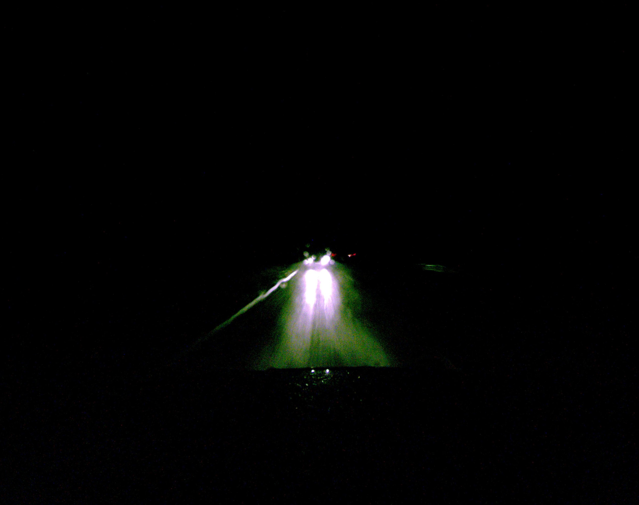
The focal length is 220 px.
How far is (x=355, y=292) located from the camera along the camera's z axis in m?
9.31

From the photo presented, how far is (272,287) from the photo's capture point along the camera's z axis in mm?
10311

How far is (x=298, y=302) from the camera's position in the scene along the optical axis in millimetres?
7748

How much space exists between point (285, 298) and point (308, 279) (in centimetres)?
573

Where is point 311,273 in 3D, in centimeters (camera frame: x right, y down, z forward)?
(-76, 149, 1773)

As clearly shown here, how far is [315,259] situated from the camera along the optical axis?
24.3 metres

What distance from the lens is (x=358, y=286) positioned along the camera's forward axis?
424 inches

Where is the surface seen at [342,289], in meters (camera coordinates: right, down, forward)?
(0.95, 1.56, 10.01)

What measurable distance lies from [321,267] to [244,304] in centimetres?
1799

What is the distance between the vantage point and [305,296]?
8686mm

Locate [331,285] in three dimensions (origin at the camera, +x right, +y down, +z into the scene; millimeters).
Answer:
(543, 1541, 11182)

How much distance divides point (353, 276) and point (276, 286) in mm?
6374

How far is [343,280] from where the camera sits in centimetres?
1313

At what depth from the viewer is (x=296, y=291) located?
992 cm

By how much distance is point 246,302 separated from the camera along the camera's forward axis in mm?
7137

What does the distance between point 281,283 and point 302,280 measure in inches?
85.6
